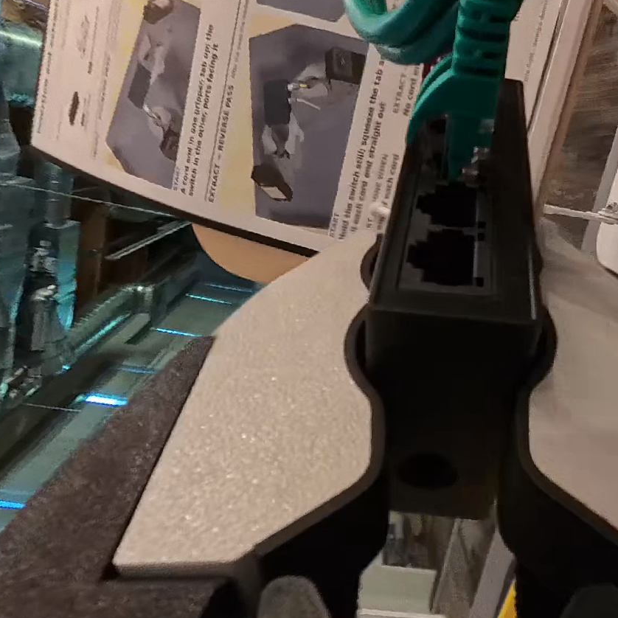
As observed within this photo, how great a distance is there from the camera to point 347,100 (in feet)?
1.234

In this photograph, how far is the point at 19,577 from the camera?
7.1 cm

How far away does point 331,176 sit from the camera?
15.39 inches

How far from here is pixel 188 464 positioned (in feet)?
0.261

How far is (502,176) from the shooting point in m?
0.100

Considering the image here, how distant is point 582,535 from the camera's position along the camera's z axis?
63 millimetres

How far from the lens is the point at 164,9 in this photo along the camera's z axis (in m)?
0.431
